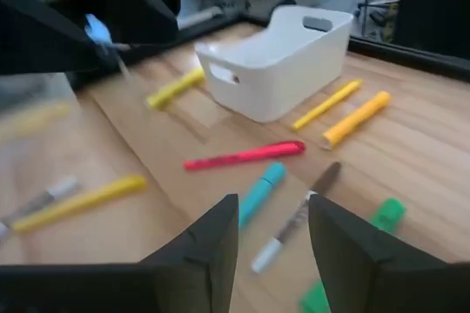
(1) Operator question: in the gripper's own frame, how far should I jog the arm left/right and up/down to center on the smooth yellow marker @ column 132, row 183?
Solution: To center the smooth yellow marker @ column 132, row 183 on the tool axis, the gripper moves 0.14 m left and 0.08 m down.
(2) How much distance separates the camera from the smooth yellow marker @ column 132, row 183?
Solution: The photo places the smooth yellow marker @ column 132, row 183 at a depth of 0.31 m.
